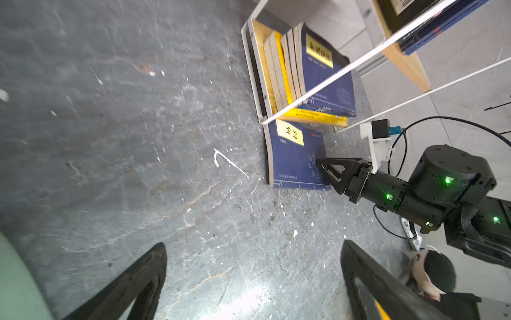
Prompt: If a horizontal line sweeps up the photo from its bottom edge, which would it touch first, the yellow cover label @ 316,50 or the blue book @ 295,144?
Response: the blue book

Prompt: In the camera view, is neither 'the gripper is left of the blue book @ 295,144' nor 'the blue book @ 295,144 is right of the gripper' false?
Response: yes

